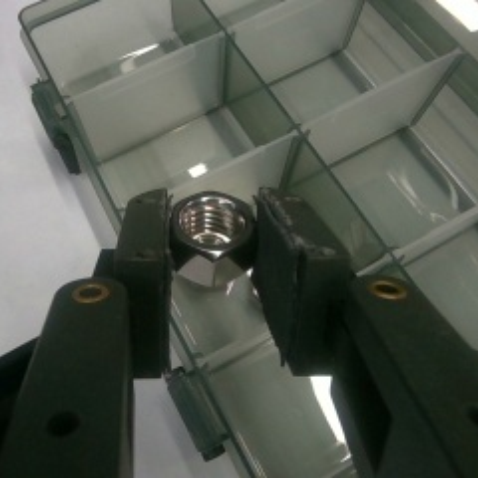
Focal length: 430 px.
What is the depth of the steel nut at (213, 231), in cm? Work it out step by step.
True size ≈ 2.1 cm
Endpoints: (213, 192), (213, 285)
Size in the image = 285 − 192 = 93 px
Distance from the camera = focal length × true size / size in the image = 430 × 2.1 / 93 = 9.7 cm
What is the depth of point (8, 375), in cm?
6.9
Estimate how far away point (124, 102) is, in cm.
15.9
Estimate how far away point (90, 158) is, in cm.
13.8
